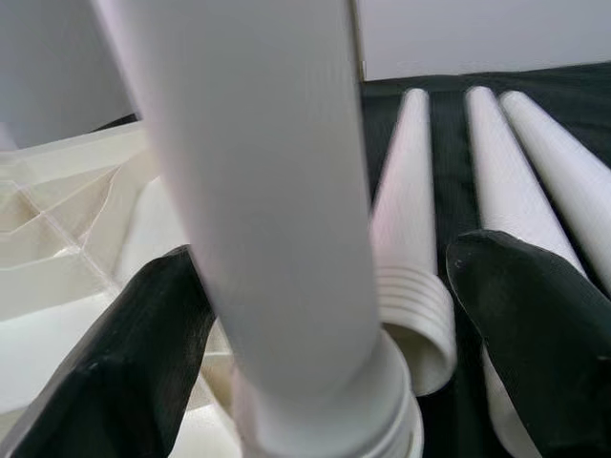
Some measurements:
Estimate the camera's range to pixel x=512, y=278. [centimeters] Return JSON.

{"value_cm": 7}

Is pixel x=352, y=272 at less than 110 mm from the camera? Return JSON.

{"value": true}

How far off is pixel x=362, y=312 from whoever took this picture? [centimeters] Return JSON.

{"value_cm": 7}

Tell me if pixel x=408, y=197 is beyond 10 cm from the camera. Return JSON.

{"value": true}

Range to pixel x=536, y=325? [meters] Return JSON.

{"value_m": 0.07}

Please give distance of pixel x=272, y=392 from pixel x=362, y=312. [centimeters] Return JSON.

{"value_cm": 3}

